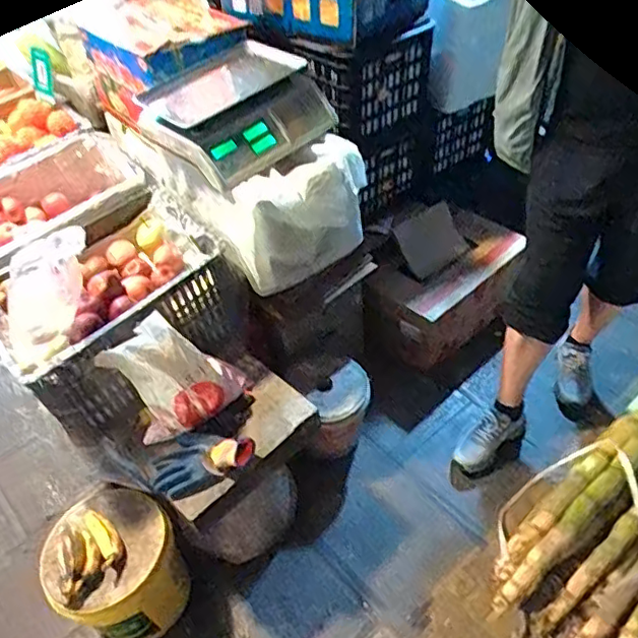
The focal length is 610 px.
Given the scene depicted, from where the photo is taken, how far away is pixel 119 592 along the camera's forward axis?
1204 millimetres

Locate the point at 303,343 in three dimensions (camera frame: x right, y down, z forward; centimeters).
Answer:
(-4.2, 6.7, 164.7)

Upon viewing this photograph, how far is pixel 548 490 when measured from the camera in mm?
1507

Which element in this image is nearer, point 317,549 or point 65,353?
point 65,353

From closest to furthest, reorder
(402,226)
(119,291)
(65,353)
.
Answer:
(65,353)
(119,291)
(402,226)

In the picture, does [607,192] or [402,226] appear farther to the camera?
[402,226]

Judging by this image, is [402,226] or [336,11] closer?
[336,11]

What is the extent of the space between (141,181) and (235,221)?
10.58 inches

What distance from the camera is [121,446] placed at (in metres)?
1.415

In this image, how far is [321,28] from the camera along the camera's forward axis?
1464mm

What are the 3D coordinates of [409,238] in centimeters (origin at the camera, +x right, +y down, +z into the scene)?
(28.5, -25.3, 191.7)

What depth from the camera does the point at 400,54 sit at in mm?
1568

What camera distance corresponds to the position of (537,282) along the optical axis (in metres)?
1.504

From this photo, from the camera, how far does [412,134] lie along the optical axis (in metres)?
1.757

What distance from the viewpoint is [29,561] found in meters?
1.534

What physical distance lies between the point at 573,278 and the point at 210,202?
2.879ft

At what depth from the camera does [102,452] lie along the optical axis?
1401 millimetres

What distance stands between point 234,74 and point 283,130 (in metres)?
0.212

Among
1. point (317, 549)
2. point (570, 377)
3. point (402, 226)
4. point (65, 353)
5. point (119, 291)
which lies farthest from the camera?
point (402, 226)

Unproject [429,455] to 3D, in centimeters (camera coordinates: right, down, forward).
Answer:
(30.0, 37.1, 166.3)

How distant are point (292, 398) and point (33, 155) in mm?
862

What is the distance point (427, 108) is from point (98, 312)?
1066mm

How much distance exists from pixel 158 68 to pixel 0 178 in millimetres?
452
